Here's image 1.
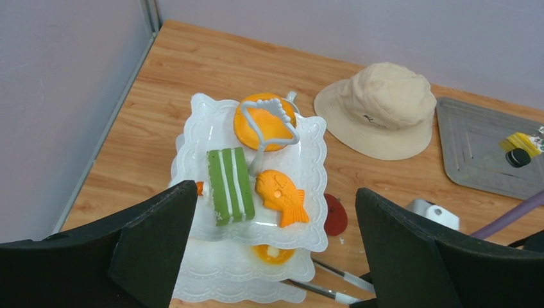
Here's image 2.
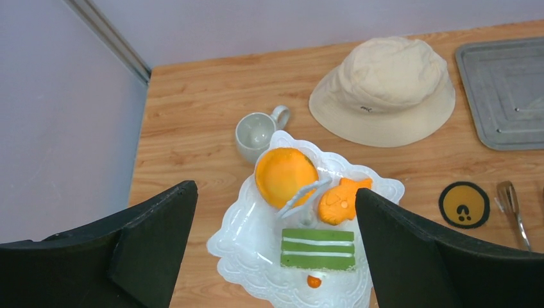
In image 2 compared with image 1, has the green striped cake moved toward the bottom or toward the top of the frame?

Toward the bottom.

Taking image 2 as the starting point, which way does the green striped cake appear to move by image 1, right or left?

Left.

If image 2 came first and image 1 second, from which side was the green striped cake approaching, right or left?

Right.

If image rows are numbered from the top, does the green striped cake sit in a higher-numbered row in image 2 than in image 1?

Yes.

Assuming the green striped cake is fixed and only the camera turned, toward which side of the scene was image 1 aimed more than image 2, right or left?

Right.

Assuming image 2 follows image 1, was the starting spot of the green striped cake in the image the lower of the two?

No.

